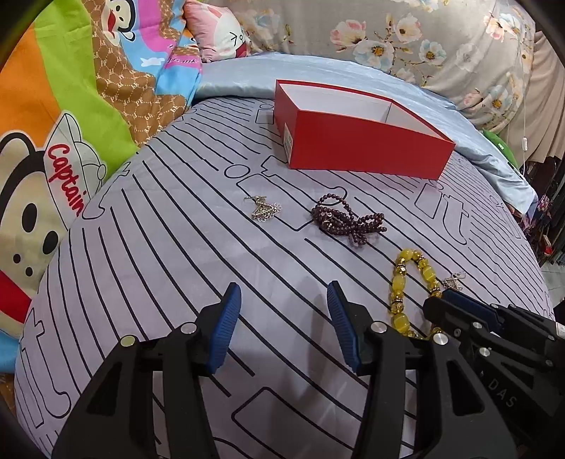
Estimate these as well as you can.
Q: Checking: how far is point column 379, row 280 from my camera right now?
A: Depth: 14.5 centimeters.
Q: If I'm looking through this camera, how far away is point column 384, row 270?
A: 15.1 centimeters from the camera.
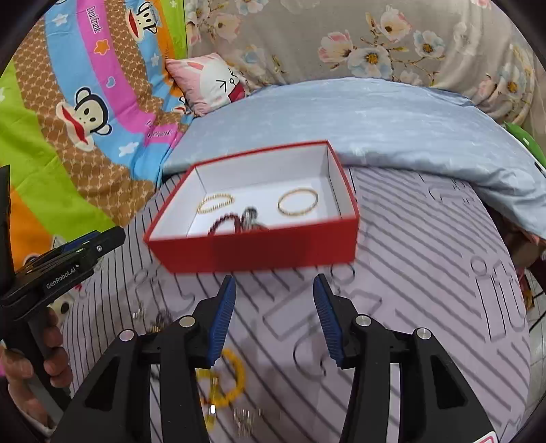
Q: Checking: how far is point column 285, row 90 from my camera right now?
A: Depth: 82.9 centimeters.
Q: If I'm looking through this camera, how far away is point column 323, row 355?
A: 15.3 centimeters from the camera.
